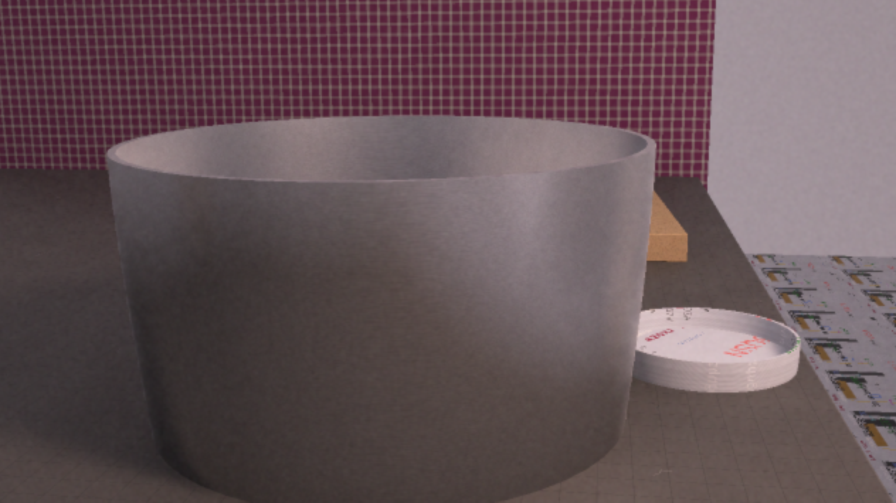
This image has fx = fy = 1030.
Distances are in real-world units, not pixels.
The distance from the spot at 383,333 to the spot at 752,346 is 12 in.
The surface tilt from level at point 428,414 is 85 deg.
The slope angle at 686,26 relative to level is 90 deg.
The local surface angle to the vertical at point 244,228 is 2 deg.
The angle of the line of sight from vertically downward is 77 deg.
